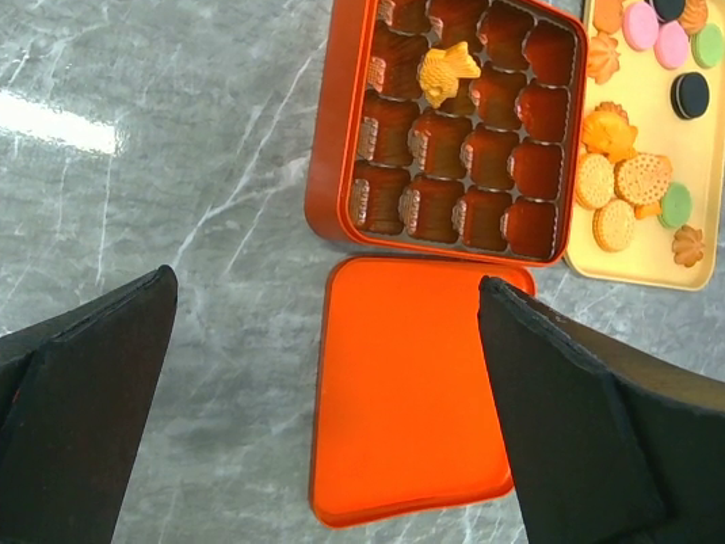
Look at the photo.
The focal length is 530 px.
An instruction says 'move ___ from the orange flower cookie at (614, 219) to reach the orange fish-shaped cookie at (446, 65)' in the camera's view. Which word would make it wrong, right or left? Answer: right
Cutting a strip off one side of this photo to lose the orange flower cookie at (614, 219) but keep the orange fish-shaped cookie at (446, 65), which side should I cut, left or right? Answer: right
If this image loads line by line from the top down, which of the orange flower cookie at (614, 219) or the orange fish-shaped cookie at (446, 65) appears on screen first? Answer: the orange fish-shaped cookie
